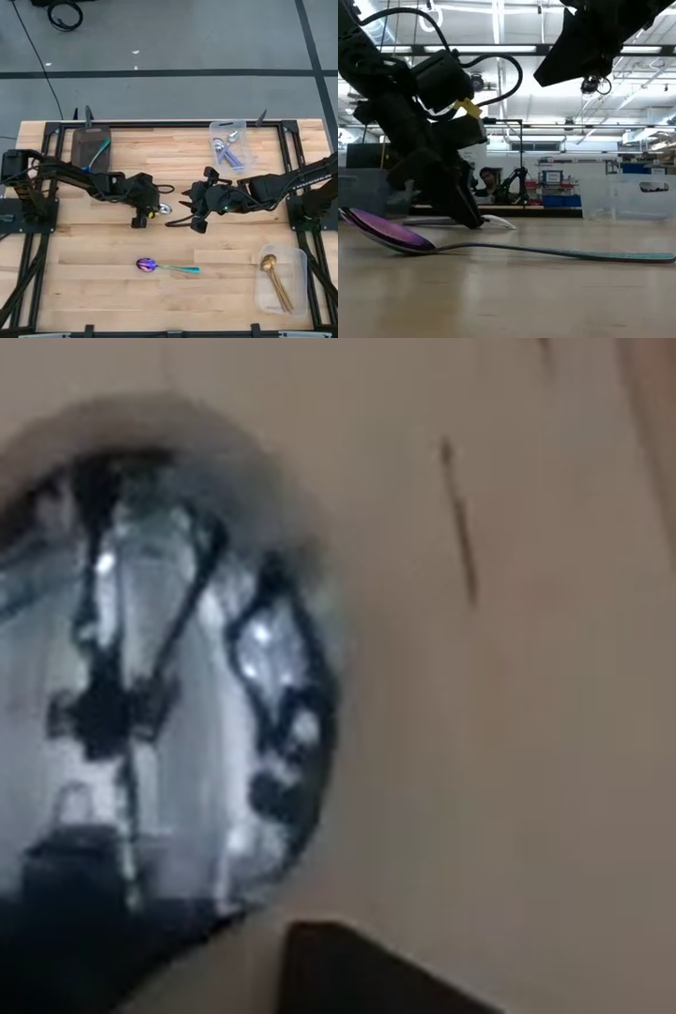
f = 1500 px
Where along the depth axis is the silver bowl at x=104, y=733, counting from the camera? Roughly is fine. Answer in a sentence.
Looking through the camera, the silver bowl at x=104, y=733 is about 0.10m away.
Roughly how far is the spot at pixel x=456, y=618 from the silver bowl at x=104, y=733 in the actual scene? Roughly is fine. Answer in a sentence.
From the spot at pixel x=456, y=618 to the silver bowl at x=104, y=733 it is 0.03m.
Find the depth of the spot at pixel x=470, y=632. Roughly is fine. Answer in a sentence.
The camera is separated from the spot at pixel x=470, y=632 by 0.12m.
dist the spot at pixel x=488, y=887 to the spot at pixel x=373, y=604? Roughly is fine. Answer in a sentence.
The spot at pixel x=488, y=887 and the spot at pixel x=373, y=604 sit about 0.02m from each other.
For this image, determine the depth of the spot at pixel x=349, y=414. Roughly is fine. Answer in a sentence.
The distance from the camera to the spot at pixel x=349, y=414 is 0.12m.
